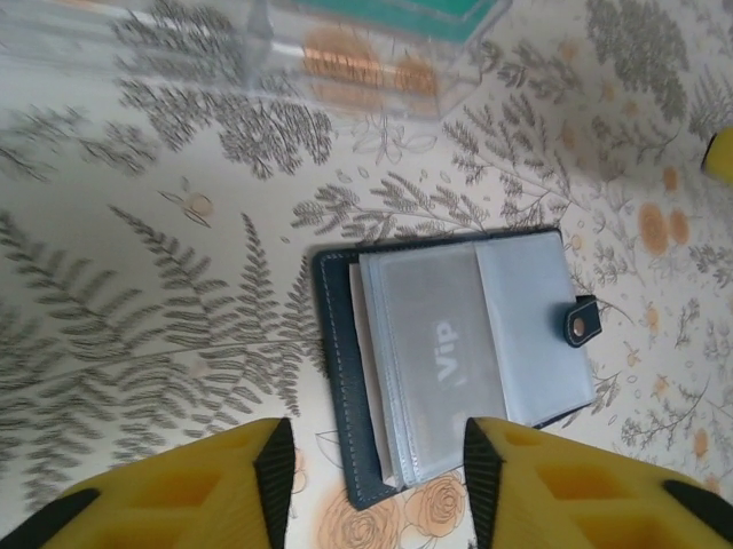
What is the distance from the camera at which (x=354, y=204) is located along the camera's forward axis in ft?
0.634

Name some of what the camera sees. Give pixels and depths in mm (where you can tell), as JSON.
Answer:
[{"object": "clear plastic box", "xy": [367, 46]}, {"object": "card holder", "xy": [458, 349], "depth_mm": 200}]

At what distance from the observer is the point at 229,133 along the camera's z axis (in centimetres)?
16.8

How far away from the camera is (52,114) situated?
139 millimetres

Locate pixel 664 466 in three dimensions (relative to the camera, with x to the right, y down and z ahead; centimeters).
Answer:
(19.8, 12.9, 29.7)

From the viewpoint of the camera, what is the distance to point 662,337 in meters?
0.314

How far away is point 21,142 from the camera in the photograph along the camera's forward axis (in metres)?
0.134

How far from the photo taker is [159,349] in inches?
5.79

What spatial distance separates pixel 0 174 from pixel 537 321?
0.745 feet

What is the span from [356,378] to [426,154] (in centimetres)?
11.3

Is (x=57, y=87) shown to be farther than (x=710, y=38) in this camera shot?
No

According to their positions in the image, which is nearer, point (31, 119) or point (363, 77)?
point (31, 119)

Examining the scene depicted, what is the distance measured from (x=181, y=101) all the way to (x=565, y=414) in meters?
0.235

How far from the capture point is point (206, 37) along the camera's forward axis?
16.7 cm

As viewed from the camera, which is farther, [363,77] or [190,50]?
[363,77]

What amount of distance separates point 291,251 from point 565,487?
129 mm

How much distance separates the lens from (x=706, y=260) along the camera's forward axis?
366mm

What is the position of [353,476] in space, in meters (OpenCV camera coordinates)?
(-0.007, 0.079, 0.174)
